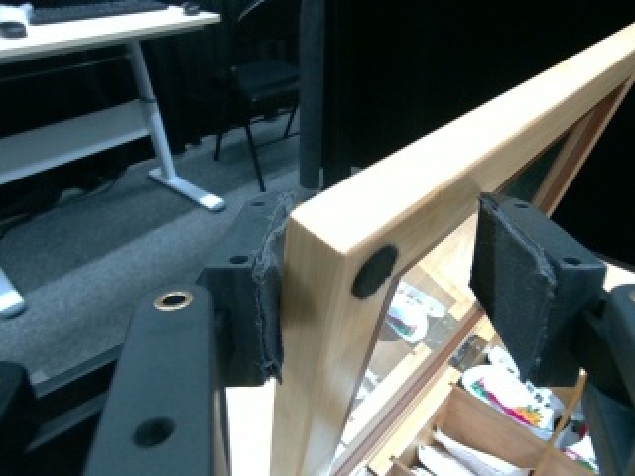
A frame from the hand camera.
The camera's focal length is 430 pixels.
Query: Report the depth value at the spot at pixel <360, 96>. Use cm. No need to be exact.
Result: approx. 139 cm
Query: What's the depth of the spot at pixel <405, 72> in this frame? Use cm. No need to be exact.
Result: approx. 120 cm
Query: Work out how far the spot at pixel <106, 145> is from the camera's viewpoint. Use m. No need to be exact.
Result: approx. 1.86 m
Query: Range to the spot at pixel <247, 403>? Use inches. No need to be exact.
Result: approx. 15 in
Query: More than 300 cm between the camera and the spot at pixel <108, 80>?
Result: no
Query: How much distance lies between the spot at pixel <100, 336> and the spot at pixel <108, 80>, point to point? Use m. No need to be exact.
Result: approx. 1.16 m
